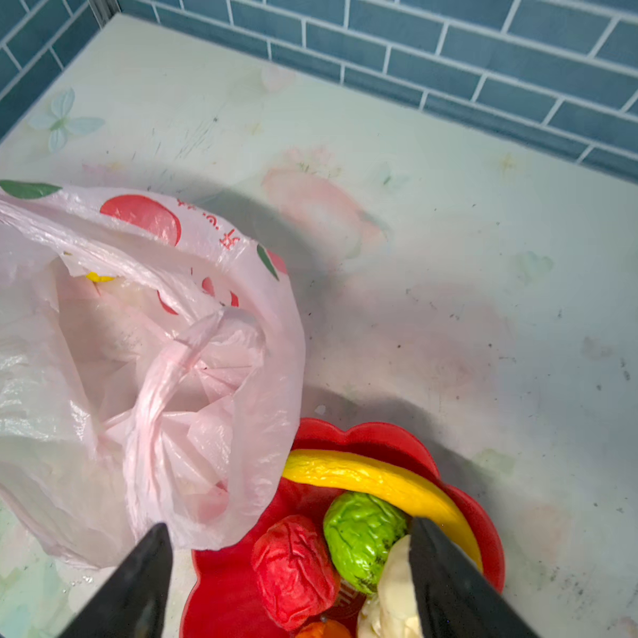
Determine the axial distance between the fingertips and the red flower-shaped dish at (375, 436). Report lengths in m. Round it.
approx. 0.18 m
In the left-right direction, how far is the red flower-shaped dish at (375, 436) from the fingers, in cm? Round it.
8 cm to the right
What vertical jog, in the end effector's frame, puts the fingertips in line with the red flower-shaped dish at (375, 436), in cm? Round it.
13 cm down
